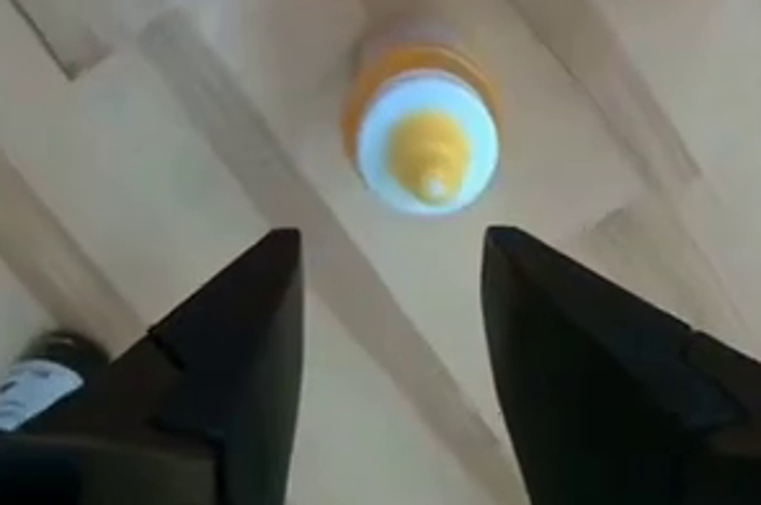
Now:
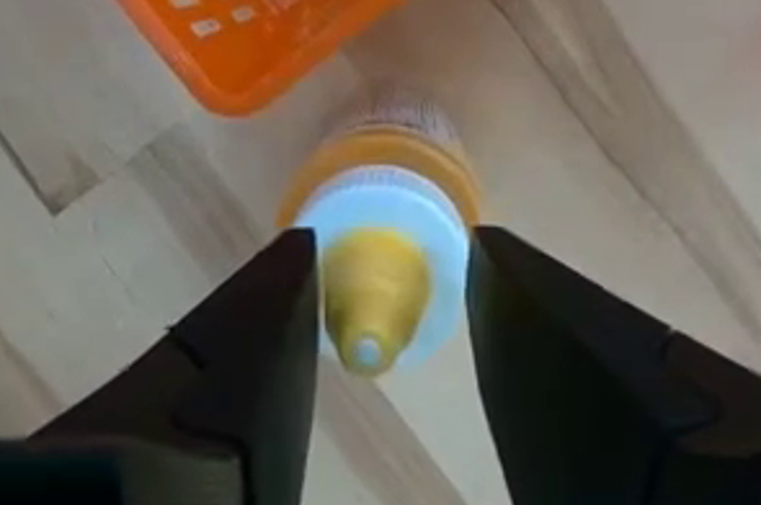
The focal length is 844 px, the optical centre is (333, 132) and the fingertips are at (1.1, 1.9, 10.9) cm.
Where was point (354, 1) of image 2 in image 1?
out of view
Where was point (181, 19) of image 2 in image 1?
out of view
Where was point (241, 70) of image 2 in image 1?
out of view
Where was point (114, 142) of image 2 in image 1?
[124, 19]
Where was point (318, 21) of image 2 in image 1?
out of view
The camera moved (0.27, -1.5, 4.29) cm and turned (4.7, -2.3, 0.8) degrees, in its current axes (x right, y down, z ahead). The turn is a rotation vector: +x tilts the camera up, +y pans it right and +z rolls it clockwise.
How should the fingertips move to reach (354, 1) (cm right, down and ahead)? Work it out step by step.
In image 1: out of view, so can't triangulate
Estimated depth ~ 15.0 cm
Right of the camera = (x - centre x) * depth / focal length = (354 - 333) * 15.0 / 844 = 0.4 cm
Down from the camera = (y - centre y) * depth / focal length = (1 - 132) * 15.0 / 844 = -2.3 cm
Offset = (right, down, depth) - fingertips = (0.4, -2.3, 15.0) - (1.1, 1.9, 10.9) = (-0.7, -4.2, 4.1) cm
Between the fingers? no
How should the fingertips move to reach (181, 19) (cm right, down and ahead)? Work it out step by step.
In image 1: out of view, so can't triangulate
Estimated depth ~ 16.0 cm
Right of the camera = (x - centre x) * depth / focal length = (181 - 333) * 16.0 / 844 = -2.9 cm
Down from the camera = (y - centre y) * depth / focal length = (19 - 132) * 16.0 / 844 = -2.1 cm
Offset = (right, down, depth) - fingertips = (-2.9, -2.1, 16.0) - (1.1, 1.9, 10.9) = (-4.0, -4.0, 5.1) cm
Between the fingers? no
